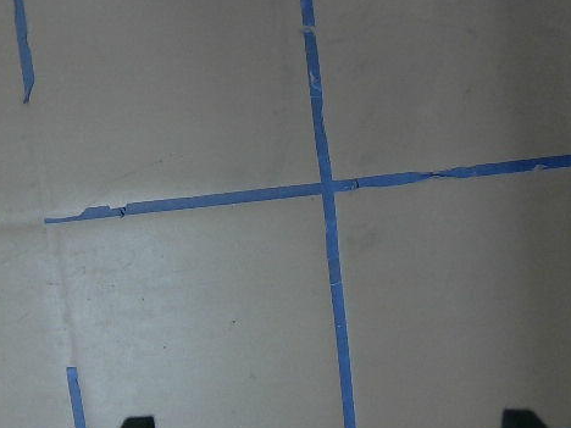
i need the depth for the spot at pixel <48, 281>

Close to 508 mm.

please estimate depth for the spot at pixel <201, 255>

Estimated at 499 mm.

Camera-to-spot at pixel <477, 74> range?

Looks like 471 mm.

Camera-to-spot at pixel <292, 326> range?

The spot at pixel <292, 326> sits about 501 mm away.

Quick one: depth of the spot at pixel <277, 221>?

The camera is 492 mm from the spot at pixel <277, 221>.

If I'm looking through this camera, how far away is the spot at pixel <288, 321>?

Maybe 501 mm.

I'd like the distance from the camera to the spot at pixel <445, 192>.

483 mm or so.

